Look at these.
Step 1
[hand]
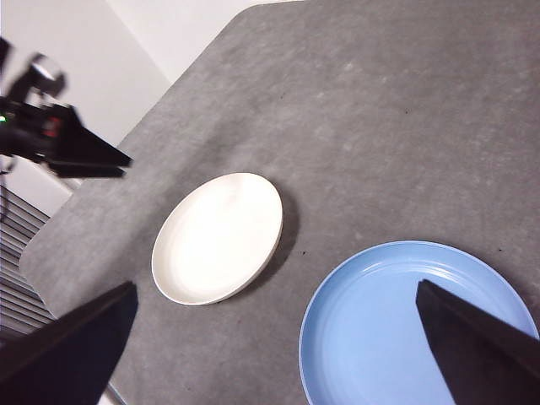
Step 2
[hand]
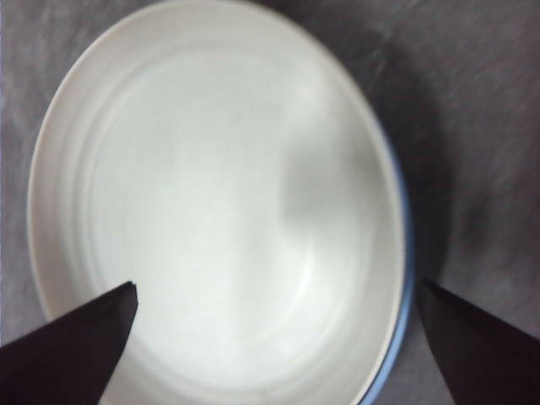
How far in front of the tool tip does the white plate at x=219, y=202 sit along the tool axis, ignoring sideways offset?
82 mm
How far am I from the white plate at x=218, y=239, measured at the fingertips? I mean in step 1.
412 mm
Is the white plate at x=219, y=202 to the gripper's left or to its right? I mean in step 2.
left
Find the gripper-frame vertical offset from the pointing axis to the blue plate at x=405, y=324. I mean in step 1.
down: 164 mm
